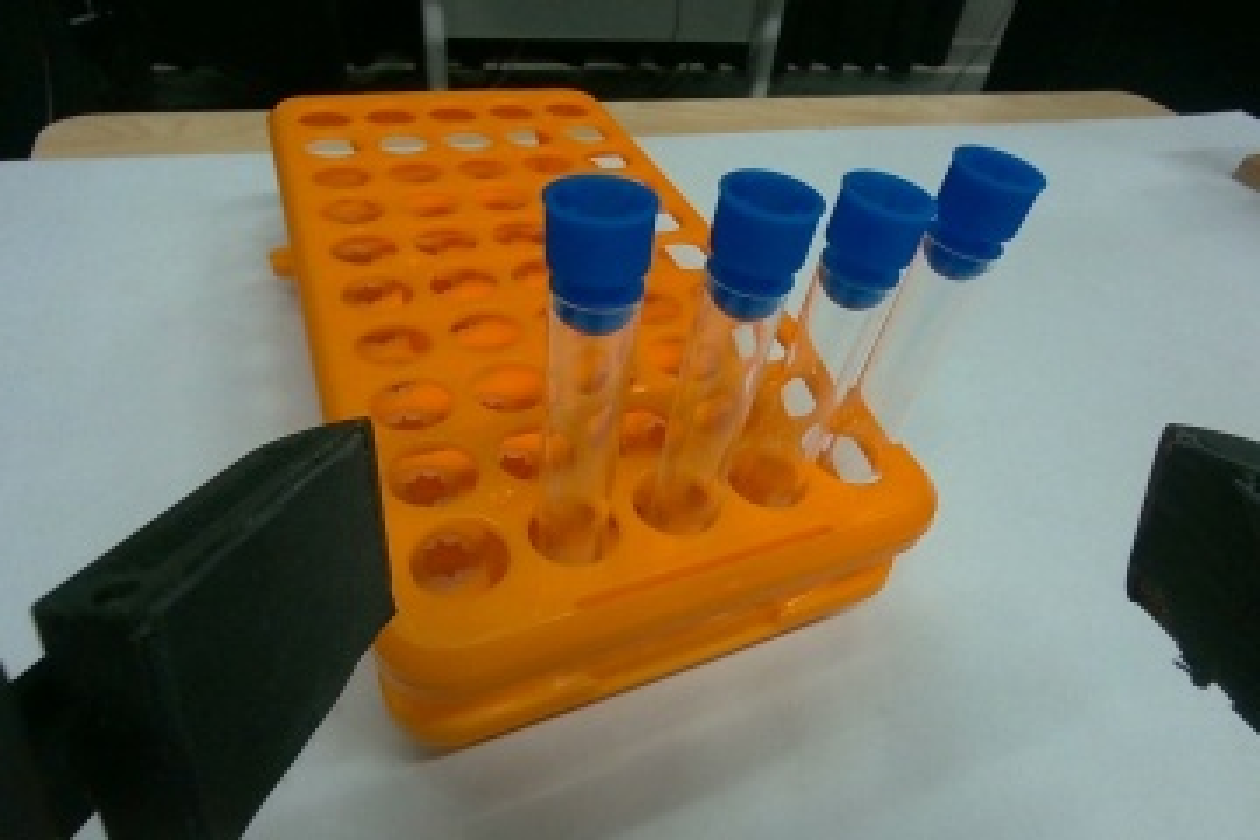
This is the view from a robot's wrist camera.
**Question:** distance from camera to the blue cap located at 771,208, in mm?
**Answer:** Roughly 117 millimeters from the viewpoint.

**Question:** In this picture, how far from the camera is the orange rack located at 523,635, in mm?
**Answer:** Close to 136 millimeters.

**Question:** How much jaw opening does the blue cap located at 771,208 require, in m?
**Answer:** The blue cap located at 771,208: about 0.015 meters.

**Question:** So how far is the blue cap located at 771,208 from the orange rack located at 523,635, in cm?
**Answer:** It comes to 8.5 centimeters.

